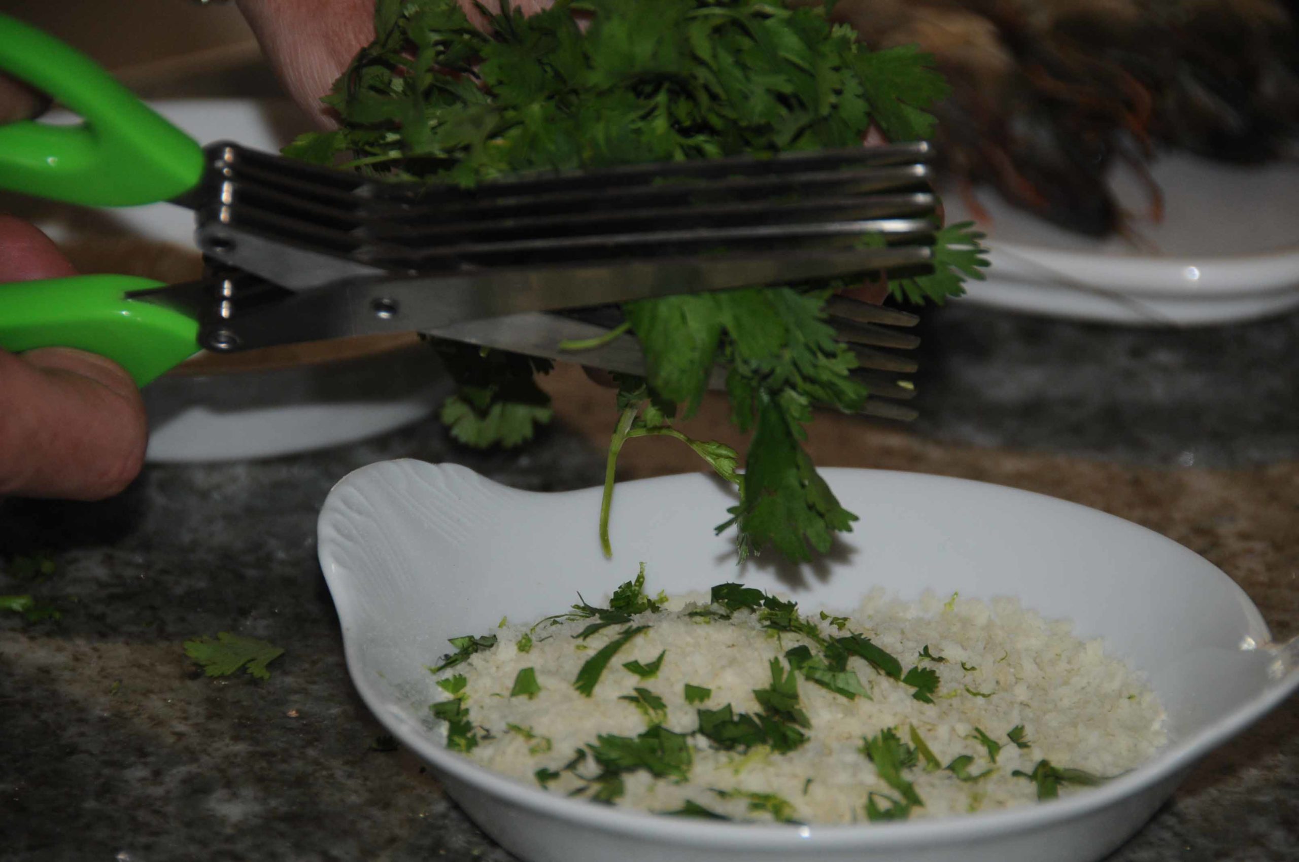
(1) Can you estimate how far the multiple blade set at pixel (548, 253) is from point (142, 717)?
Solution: 97 millimetres
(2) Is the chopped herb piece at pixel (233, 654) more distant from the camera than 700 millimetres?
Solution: no
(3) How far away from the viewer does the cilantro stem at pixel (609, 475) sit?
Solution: 300 millimetres
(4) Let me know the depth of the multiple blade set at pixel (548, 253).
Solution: 271 millimetres
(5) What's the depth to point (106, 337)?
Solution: 286 millimetres
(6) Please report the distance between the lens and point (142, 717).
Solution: 297 millimetres
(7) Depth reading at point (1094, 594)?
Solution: 297 millimetres
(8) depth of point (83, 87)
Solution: 265 millimetres
